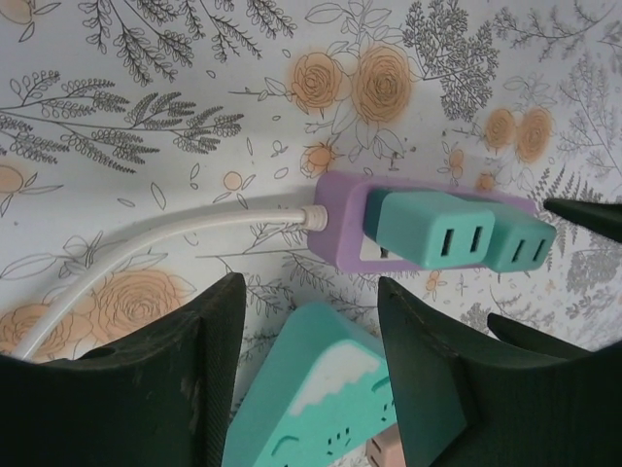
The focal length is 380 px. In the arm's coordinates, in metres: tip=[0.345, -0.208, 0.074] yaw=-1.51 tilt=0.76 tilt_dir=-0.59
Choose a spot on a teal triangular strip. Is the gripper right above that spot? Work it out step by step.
Teal triangular strip: pixel (321, 388)
Spot straight below the gripper: (253, 241)
Error right in the picture ≈ 0.018 m
Error up in the picture ≈ -0.070 m
Picture right, in the arm's axes = (cos(yaw), sin(yaw)) = (cos(-1.51), sin(-1.51)) = (0.061, -0.998)
Picture up, in the arm's axes = (-sin(yaw), cos(yaw)) = (0.998, 0.061)
Move = error right × picture right + error up × picture up = 0.018 × (0.061, -0.998) + (-0.070) × (0.998, 0.061) = (-0.069, -0.022) m
Target = tip + move = (0.345, -0.208) + (-0.069, -0.022) = (0.276, -0.230) m
Length of the move = √((-0.069)² + (-0.022)²) = 0.072 m
Lined up (within 0.02 m)? 0.072 ≥ 0.02, so no
